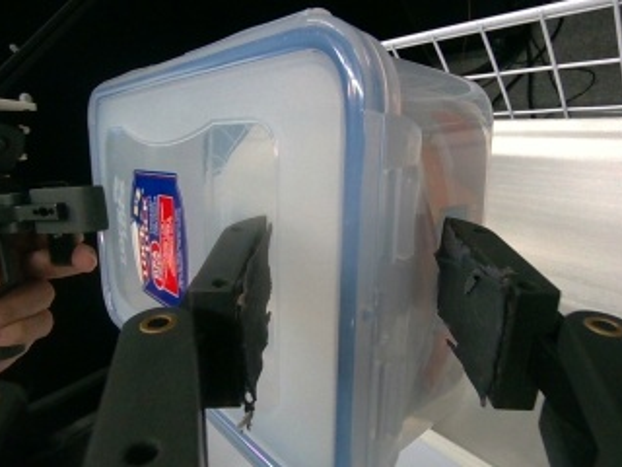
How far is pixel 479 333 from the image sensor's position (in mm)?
81

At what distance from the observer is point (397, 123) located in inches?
3.28

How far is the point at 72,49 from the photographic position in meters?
0.73

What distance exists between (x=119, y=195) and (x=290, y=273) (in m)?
0.16

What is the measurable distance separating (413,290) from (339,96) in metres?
0.05

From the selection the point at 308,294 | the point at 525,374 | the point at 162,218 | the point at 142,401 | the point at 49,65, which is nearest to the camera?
the point at 142,401

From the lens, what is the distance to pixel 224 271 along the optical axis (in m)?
0.08

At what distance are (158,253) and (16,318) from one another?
5.67 inches

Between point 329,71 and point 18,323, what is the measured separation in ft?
0.95

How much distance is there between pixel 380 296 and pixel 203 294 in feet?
0.12

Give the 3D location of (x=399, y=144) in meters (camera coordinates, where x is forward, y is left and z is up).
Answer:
(0.085, -0.018, 0.018)

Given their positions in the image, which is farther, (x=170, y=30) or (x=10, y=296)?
(x=170, y=30)

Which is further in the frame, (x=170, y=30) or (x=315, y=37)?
(x=170, y=30)

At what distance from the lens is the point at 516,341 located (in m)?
0.07

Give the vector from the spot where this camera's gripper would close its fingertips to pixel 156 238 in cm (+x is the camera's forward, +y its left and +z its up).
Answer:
(8.9, 8.3, 0.4)

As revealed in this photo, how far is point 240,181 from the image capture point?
12.9 cm

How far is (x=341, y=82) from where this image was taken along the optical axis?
0.08 meters

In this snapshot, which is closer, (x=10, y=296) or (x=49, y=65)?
(x=10, y=296)

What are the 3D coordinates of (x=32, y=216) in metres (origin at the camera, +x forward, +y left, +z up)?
(0.221, 0.146, 0.009)

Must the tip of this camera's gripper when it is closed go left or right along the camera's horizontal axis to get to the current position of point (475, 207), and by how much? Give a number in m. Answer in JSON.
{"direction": "right", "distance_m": 0.046}

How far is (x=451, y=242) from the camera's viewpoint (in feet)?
0.31

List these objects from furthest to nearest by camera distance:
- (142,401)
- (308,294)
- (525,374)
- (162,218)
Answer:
(162,218) > (308,294) > (525,374) > (142,401)

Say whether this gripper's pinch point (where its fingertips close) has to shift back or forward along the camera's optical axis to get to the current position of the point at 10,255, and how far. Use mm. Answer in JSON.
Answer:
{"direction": "forward", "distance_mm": 140}

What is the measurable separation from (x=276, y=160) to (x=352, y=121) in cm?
2.7

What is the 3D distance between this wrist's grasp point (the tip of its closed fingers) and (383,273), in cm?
2.4

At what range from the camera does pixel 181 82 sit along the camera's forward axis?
16.2 centimetres

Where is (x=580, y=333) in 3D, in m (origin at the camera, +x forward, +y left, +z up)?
(0.064, -0.041, -0.015)
